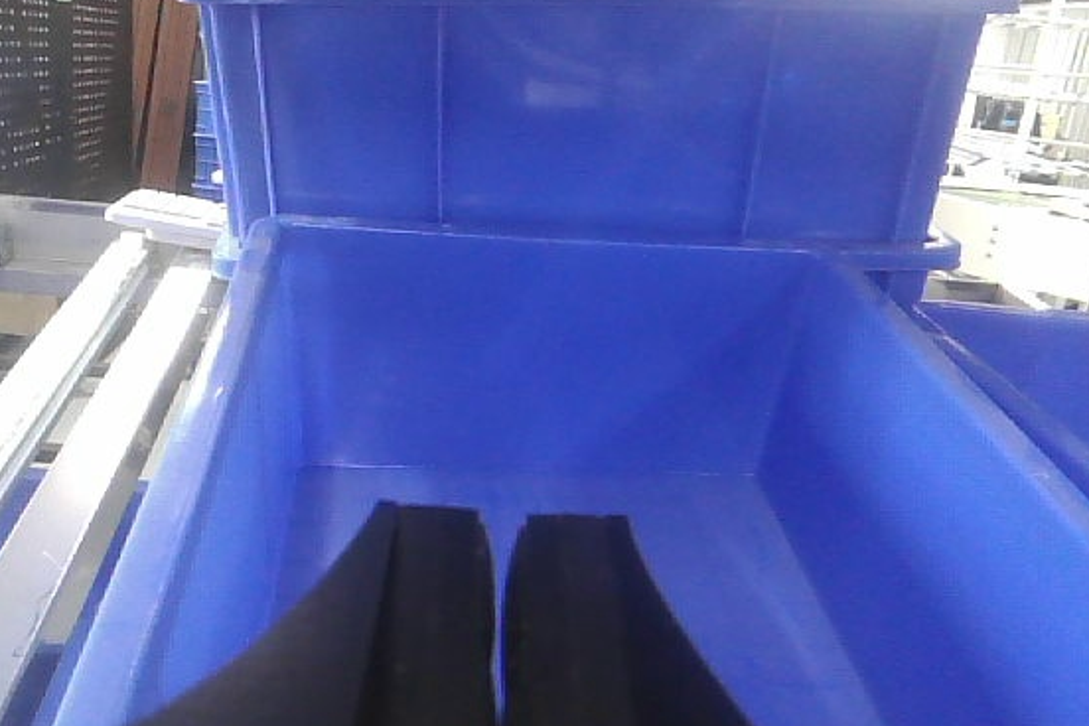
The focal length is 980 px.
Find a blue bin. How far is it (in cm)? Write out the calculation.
Position in the image: (630, 91)
Edges: (213, 85), (959, 101)
Apparent size = √((959 − 213)² + (101 − 85)²) = 746 px
Physical size ≈ 43.5 cm
Depth = focal length × physical size / apparent size = 980 × 43.5 / 746 = 57.1 cm
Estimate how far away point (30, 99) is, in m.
2.199
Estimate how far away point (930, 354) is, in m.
0.475
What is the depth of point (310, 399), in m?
0.612
